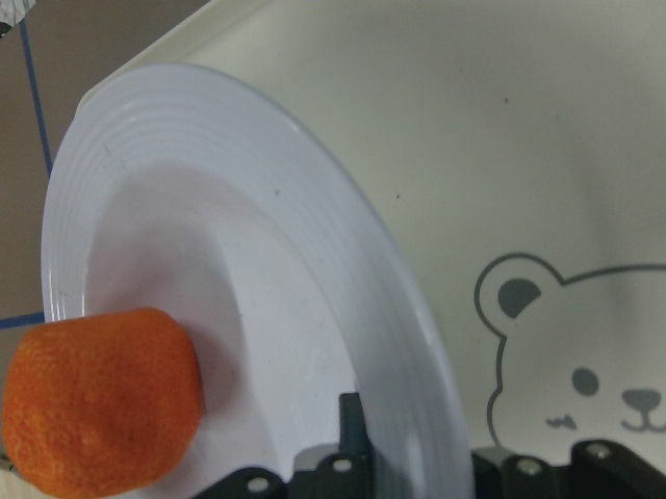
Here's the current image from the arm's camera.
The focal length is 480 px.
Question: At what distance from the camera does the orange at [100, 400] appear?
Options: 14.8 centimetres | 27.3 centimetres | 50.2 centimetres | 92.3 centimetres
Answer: 14.8 centimetres

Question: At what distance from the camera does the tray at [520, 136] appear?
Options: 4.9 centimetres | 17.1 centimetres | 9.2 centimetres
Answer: 17.1 centimetres

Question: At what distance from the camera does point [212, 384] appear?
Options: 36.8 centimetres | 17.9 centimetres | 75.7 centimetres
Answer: 17.9 centimetres

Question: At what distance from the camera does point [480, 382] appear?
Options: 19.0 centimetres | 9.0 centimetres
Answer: 19.0 centimetres

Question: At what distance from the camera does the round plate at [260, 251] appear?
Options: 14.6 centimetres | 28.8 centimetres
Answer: 14.6 centimetres

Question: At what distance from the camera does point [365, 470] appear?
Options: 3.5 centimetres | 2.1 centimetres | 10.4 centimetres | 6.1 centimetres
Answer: 10.4 centimetres

